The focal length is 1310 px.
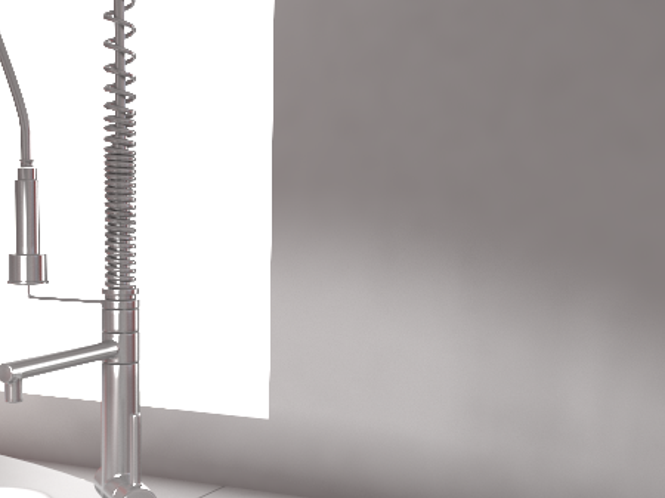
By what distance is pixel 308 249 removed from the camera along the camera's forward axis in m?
5.13

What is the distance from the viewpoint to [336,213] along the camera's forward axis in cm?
508

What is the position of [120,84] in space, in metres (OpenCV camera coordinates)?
(-0.22, -0.17, 1.33)

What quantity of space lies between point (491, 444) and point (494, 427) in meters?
0.06

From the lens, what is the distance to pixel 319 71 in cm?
508

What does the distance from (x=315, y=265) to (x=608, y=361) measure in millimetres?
1149

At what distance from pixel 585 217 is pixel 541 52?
1.97 feet

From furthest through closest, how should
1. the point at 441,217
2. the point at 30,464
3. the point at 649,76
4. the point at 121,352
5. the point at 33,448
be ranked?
the point at 33,448 > the point at 441,217 > the point at 649,76 > the point at 30,464 > the point at 121,352

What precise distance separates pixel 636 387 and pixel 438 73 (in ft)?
4.34

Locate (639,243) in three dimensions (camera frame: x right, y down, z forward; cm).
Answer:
(104, -1, 467)

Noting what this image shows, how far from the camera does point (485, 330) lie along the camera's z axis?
16.0ft

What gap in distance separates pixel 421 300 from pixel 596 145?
2.74ft

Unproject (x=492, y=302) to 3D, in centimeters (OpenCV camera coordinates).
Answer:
(58, 20, 487)

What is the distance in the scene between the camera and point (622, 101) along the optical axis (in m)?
4.66

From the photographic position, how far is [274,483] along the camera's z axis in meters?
5.24

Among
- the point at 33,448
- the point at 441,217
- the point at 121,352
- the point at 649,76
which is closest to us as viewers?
the point at 121,352

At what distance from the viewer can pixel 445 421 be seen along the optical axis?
195 inches

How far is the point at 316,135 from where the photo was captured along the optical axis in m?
5.09

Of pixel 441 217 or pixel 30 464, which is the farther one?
pixel 441 217

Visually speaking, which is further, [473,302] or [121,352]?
[473,302]

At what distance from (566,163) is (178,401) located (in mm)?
1942

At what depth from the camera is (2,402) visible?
5.74 metres

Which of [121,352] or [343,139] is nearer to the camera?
[121,352]
